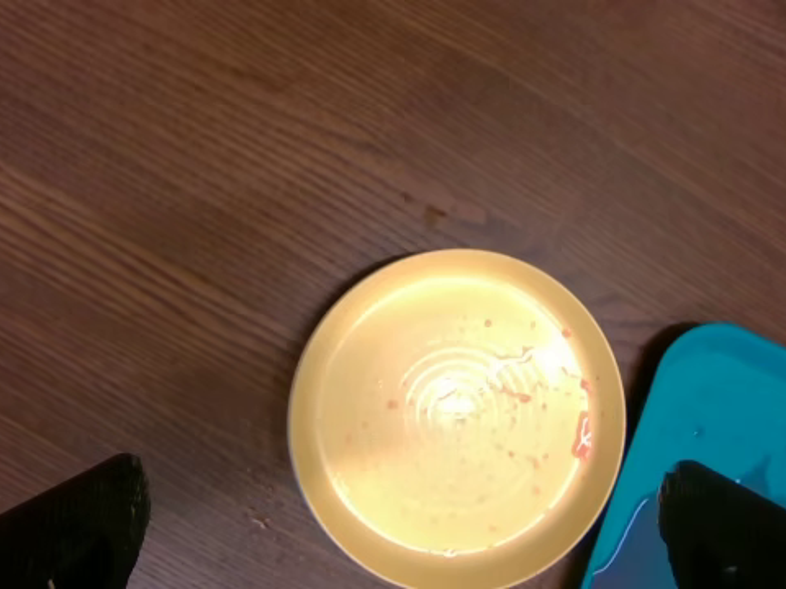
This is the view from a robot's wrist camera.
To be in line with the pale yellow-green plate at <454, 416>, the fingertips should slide 0.03 m right.
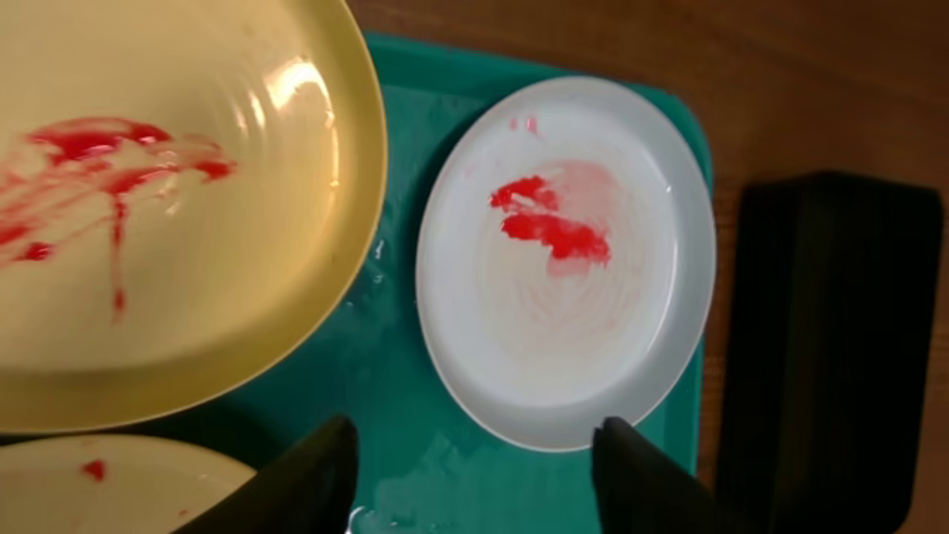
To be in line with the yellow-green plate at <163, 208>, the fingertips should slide 0.11 m left.
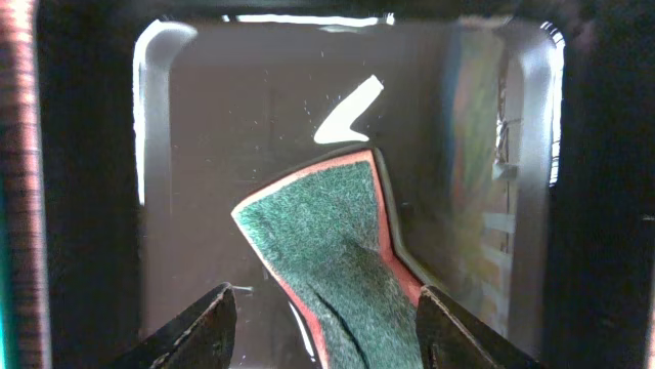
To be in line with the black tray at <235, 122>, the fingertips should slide 0.04 m left.
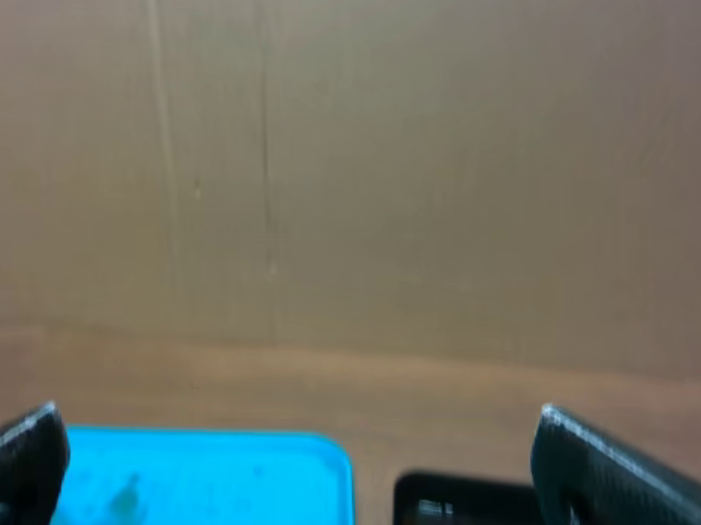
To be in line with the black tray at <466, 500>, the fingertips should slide 0.15 m right.
